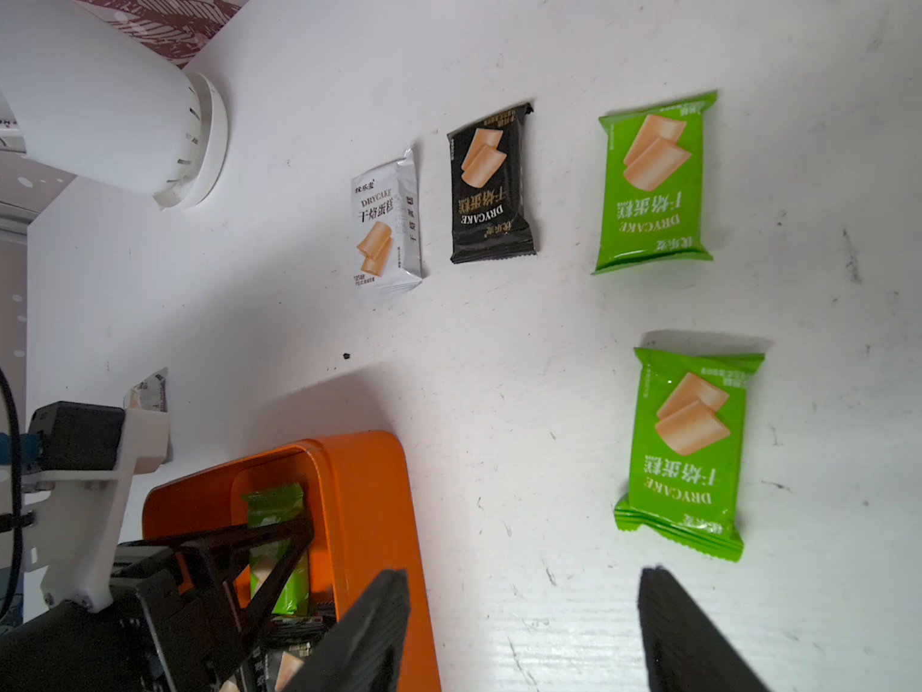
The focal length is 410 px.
Query: For the white packet @ (x=387, y=224), what's the left/right correction for the gripper?
a. 8.5 cm left
b. 8.5 cm right
Result: a.
Query: Along the approach vector, what's the offset from the TCP to the white packet @ (x=387, y=224)?
a. 4.9 cm
b. 20.2 cm
c. 12.6 cm
d. 7.9 cm
Result: b.
Query: You're looking through the wrist camera. How would you move to aim straight at the green cookie packet @ (x=652, y=204)?
a. 6.0 cm right / 6.3 cm up
b. 6.0 cm left / 6.3 cm up
c. 6.0 cm left / 6.3 cm down
d. 6.0 cm right / 6.3 cm down
Result: a.
Query: Would you say the black packet @ (x=491, y=229) is left or right of the gripper?
a. left
b. right
Result: a.
